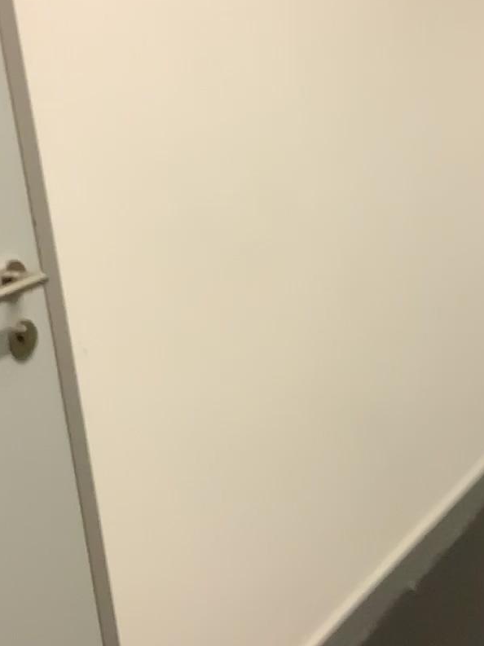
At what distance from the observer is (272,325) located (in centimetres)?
240

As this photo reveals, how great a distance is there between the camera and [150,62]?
2.02 m

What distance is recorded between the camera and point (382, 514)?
2.85 m

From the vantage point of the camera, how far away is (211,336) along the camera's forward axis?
7.32 feet

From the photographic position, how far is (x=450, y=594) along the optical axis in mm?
2802

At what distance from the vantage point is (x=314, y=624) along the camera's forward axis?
2637 millimetres

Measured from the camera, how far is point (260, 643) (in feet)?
8.05

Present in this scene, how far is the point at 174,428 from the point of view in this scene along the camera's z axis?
84.6 inches
